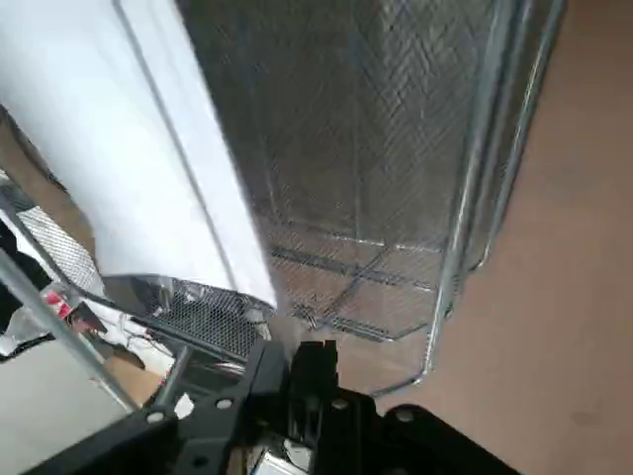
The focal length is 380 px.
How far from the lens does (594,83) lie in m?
0.249

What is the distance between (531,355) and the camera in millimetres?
435

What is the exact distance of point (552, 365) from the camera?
1.410ft

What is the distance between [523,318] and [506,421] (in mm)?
222

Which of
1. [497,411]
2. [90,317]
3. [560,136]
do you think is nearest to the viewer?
[560,136]

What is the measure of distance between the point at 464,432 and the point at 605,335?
1.049 ft

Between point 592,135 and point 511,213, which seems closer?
point 592,135

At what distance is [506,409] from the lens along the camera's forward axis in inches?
20.43

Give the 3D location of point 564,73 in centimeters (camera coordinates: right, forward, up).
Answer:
(16.3, 25.3, 11.2)

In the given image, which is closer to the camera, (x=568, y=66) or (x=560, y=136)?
(x=568, y=66)

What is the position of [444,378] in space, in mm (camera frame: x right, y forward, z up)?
(175, 533, -191)

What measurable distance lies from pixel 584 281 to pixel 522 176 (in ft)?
0.404

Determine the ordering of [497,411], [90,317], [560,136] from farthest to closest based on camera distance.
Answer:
[90,317] > [497,411] > [560,136]

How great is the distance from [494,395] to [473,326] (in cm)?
14.0

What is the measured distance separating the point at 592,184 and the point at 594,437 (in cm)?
37.6

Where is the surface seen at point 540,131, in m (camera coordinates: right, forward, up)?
(0.164, 0.281, 0.082)

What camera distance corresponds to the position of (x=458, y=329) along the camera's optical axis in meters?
0.456

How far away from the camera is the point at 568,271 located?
0.346 m

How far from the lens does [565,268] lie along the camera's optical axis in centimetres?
34.5

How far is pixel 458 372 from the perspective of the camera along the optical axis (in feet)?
1.677

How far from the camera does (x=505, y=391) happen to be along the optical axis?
19.48 inches

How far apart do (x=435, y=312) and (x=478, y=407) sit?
16.31 inches

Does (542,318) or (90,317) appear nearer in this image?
(542,318)
